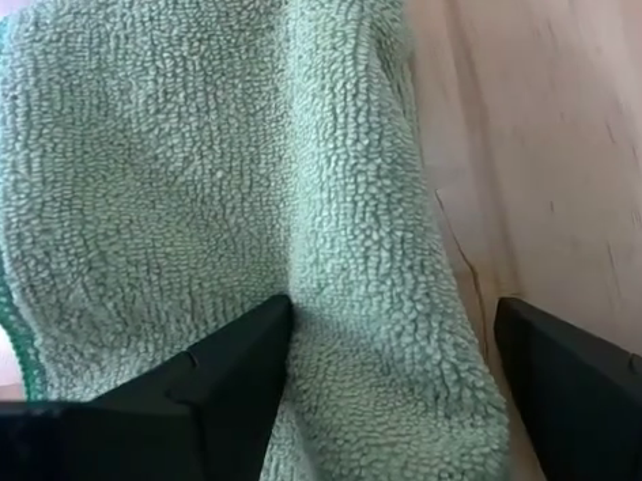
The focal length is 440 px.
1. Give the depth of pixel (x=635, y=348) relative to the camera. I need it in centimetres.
7.8 centimetres
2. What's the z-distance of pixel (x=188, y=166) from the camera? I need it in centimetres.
11.2 centimetres
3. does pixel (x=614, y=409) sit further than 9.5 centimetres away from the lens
Nope
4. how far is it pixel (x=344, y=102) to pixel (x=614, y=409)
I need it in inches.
2.9 inches
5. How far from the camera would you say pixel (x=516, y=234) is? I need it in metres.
0.086 metres
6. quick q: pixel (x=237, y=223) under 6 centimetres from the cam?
Nope
